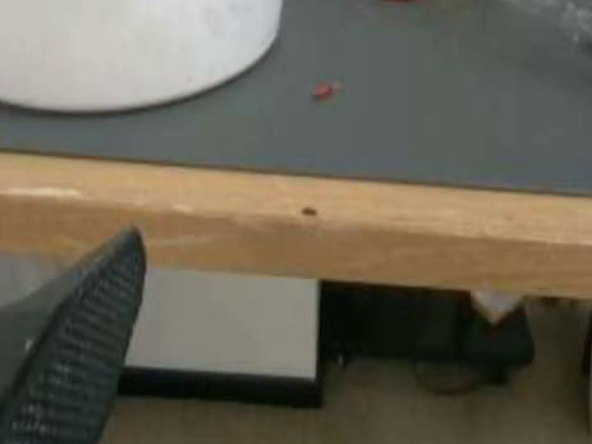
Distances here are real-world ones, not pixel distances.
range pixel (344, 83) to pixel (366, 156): 6.4 cm
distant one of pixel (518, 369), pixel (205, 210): pixel (518, 369)
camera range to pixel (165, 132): 29.2 cm
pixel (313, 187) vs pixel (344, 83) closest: pixel (313, 187)
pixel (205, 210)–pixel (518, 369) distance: 116.6 cm
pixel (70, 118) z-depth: 29.9 cm
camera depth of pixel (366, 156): 28.1 cm
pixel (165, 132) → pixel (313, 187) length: 7.6 cm
